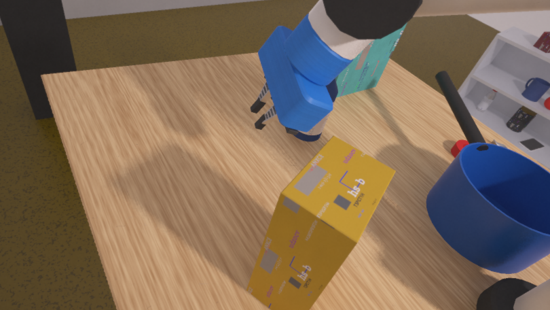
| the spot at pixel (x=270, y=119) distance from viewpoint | 16 in |
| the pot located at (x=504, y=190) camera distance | 21 in |
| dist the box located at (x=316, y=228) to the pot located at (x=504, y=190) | 18 in |
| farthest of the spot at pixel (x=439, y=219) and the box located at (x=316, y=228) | the spot at pixel (x=439, y=219) |
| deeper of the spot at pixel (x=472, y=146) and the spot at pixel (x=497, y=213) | the spot at pixel (x=472, y=146) |
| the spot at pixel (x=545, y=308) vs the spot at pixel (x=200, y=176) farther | the spot at pixel (x=200, y=176) |
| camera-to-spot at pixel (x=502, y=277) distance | 18 in |
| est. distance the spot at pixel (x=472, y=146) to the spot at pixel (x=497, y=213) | 5 in |
